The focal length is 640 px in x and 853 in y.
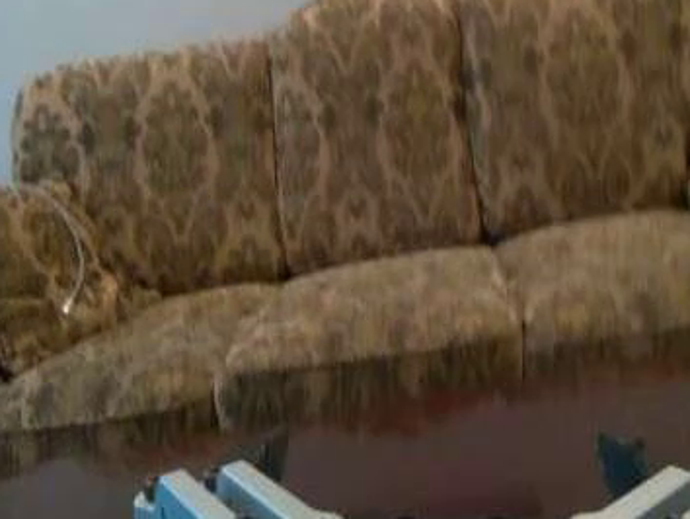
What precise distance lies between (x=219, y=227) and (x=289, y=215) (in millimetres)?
189

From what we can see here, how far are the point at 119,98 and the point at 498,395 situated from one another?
55.23 inches

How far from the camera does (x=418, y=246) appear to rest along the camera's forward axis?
162.9 cm

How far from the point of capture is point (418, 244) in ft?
5.345

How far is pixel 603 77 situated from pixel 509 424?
3.748 ft

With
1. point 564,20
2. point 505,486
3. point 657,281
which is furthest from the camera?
point 564,20

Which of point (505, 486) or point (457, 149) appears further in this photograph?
point (457, 149)

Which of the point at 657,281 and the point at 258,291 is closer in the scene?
the point at 657,281

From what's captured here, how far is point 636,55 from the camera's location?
1.542 m

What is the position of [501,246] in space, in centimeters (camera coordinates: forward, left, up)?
(154.2, -39.0, 2.4)

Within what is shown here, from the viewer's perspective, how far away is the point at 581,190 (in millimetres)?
1552

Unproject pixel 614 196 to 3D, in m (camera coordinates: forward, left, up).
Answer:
(1.539, -0.681, 0.120)

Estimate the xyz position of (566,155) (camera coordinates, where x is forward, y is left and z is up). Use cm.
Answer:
(156.2, -56.3, 19.9)

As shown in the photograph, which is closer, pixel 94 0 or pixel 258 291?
pixel 258 291

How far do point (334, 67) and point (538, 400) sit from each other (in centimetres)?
117.1

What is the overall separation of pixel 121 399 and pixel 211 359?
6.46 inches

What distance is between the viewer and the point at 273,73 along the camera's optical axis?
174.9 cm

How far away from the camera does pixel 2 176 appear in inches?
83.48

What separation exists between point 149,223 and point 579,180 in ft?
3.720

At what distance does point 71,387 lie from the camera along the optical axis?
1234mm

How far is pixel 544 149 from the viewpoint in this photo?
157.4 cm

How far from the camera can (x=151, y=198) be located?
175.2cm

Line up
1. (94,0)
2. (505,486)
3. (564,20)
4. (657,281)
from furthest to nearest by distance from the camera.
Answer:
(94,0), (564,20), (657,281), (505,486)
